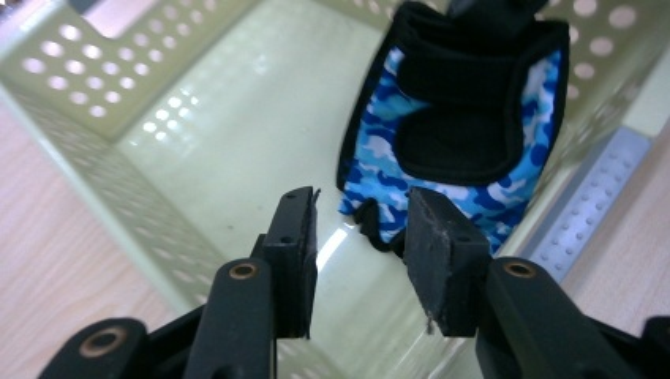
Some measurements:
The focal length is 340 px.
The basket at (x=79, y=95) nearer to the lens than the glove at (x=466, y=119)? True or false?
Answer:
false
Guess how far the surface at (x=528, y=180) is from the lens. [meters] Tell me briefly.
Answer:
Somewhere near 0.139 m.
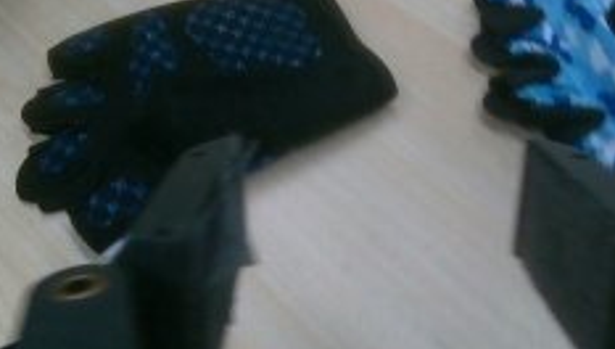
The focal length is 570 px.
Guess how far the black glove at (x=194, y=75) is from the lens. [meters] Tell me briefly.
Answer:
Somewhere near 0.198 m.
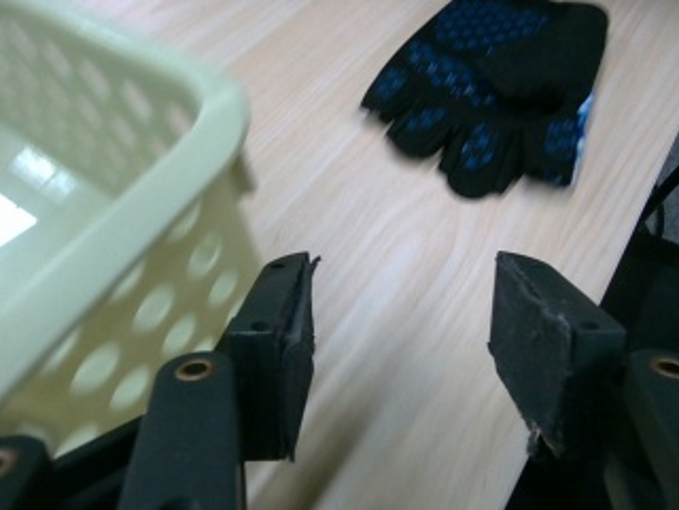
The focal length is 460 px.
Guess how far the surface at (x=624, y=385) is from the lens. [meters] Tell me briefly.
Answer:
Somewhere near 0.063 m.
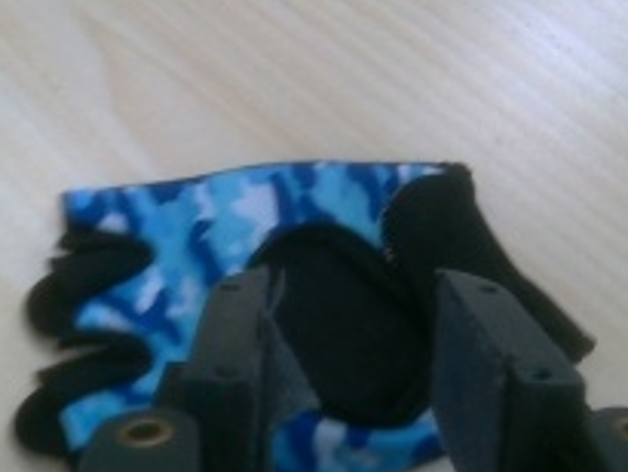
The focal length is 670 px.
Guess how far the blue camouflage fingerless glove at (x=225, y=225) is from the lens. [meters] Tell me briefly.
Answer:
Somewhere near 0.161 m.
